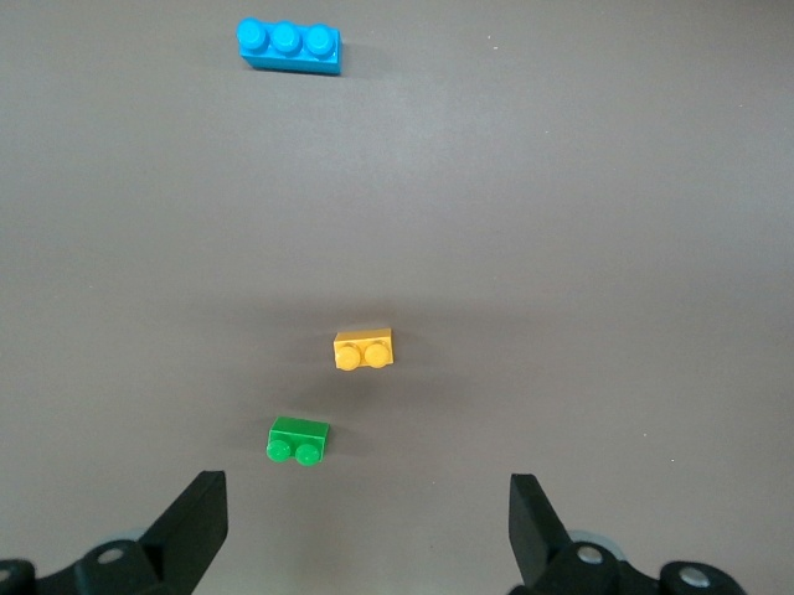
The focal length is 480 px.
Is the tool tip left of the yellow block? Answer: No
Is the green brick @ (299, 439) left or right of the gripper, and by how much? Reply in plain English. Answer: Roughly 10.2 cm to the left.
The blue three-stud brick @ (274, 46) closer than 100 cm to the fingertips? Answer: Yes
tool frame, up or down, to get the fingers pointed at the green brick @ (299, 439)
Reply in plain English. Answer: You'd move down.
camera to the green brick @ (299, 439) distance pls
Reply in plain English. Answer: About 53.2 cm.
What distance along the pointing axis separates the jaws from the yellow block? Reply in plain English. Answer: Close to 34.3 cm.
